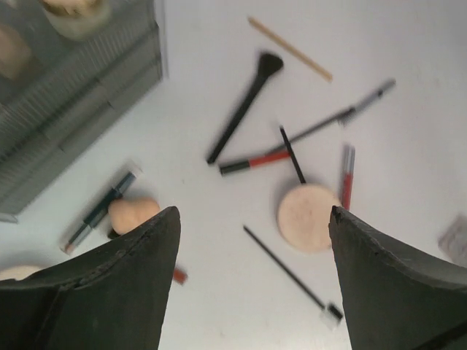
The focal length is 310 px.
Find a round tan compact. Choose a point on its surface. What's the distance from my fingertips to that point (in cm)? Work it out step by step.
Where the fingertips would meet: at (254, 213), depth ≈ 14.9 cm
Round tan compact: at (304, 211), depth ≈ 40.5 cm
Forward = object depth − fingertip depth = 40.5 − 14.9 = 25.6 cm
Right of the fingertips ≈ 6.2 cm
Down from the fingertips ≈ 2.7 cm
Straight-line distance = √(forward² + right² + down²) = √(25.6² + 6.2² + 2.7²) = 26.5 cm
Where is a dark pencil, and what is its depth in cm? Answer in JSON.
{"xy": [287, 144], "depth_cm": 42.4}
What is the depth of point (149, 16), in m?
0.30
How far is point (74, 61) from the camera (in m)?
0.25
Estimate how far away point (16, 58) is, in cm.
26.1
